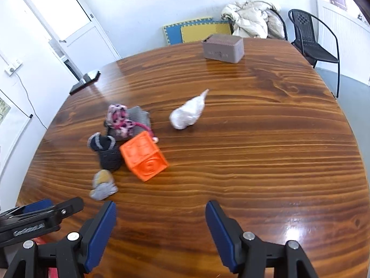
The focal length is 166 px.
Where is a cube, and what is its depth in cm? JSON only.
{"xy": [143, 156], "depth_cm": 23.0}
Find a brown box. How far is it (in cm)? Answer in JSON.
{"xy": [223, 48], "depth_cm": 32.0}
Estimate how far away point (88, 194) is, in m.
0.29
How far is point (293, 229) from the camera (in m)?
0.15
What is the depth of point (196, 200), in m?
0.22
